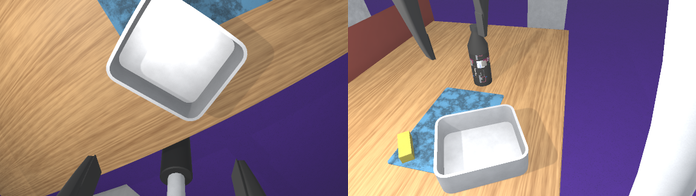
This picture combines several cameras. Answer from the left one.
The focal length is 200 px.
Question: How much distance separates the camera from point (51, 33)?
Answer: About 0.362 meters from the camera.

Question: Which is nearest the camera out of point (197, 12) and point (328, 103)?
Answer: I'd say point (197, 12).

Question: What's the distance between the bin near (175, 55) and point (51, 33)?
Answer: I get 0.272 meters.

